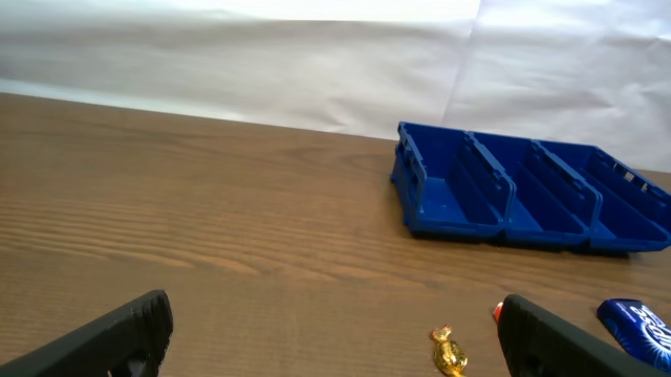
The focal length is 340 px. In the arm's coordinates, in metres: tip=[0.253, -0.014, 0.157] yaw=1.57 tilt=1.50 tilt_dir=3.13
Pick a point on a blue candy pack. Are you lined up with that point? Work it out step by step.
Blue candy pack: pixel (642, 333)
Where the gripper would land, going straight down: below the picture
Gap right in the picture ≈ 0.276 m
Gap up in the picture ≈ 0.132 m
Picture right, in the arm's axes = (cos(yaw), sin(yaw)) = (cos(1.57), sin(1.57)) = (0.001, 1.000)
Picture up, in the arm's axes = (-sin(yaw), cos(yaw)) = (-1.000, 0.001)
Move = gap right × picture right + gap up × picture up = 0.276 × (0.001, 1.000) + 0.132 × (-1.000, 0.001) = (-0.132, 0.276) m
Goal = tip + move = (0.253, -0.014) + (-0.132, 0.276) = (0.121, 0.262) m
Distance to move = √((-0.132)² + 0.276²) = 0.306 m
Lined up (within 0.02 m)? 0.306 ≥ 0.02, so no
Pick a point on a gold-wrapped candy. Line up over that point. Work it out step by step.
Gold-wrapped candy: pixel (451, 359)
Where the gripper would land, going straight down: below the picture
Gap right in the picture ≈ 0.110 m
Gap up in the picture ≈ 0.095 m
Picture right, in the arm's axes = (cos(yaw), sin(yaw)) = (cos(1.57), sin(1.57)) = (0.001, 1.000)
Picture up, in the arm's axes = (-sin(yaw), cos(yaw)) = (-1.000, 0.001)
Move = gap right × picture right + gap up × picture up = 0.110 × (0.001, 1.000) + 0.095 × (-1.000, 0.001) = (-0.095, 0.110) m
Goal = tip + move = (0.253, -0.014) + (-0.095, 0.110) = (0.158, 0.096) m
Distance to move = √((-0.095)² + 0.110²) = 0.145 m
Lined up before the move (within 0.02 m)? 0.145 ≥ 0.02, so no
